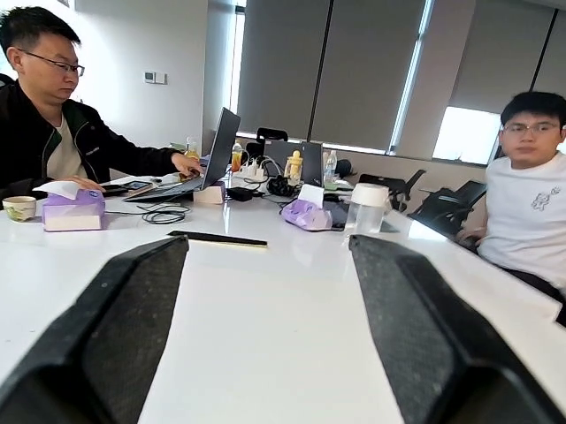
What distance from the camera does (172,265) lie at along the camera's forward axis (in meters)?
0.089

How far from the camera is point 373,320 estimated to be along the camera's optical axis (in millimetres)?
82

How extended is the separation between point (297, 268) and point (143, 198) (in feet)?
1.752

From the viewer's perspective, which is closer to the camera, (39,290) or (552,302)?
(39,290)

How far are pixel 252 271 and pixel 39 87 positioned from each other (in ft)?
2.798

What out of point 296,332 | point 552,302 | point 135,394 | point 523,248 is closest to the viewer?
point 135,394

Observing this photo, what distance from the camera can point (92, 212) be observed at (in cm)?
54.8

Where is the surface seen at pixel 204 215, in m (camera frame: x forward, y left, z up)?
(0.751, 0.201, 0.034)

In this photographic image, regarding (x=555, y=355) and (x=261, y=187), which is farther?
(x=261, y=187)

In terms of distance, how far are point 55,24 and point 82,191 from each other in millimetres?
528

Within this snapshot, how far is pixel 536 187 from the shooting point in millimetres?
881

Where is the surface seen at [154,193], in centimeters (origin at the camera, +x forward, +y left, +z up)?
(81.4, 37.0, 10.1)

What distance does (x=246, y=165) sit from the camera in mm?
1376

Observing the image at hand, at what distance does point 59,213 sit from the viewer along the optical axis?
52.4 cm

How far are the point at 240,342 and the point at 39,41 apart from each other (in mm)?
963

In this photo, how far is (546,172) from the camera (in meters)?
0.864

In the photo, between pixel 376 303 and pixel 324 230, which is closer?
pixel 376 303

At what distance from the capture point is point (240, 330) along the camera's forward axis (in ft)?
1.084

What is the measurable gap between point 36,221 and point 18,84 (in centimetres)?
52.1

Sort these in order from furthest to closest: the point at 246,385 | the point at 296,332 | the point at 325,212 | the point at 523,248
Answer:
1. the point at 523,248
2. the point at 325,212
3. the point at 296,332
4. the point at 246,385

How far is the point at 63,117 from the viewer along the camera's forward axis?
881 mm

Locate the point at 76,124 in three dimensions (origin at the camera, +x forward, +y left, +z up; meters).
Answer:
(0.918, 0.684, 0.354)

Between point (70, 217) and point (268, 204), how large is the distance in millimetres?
577
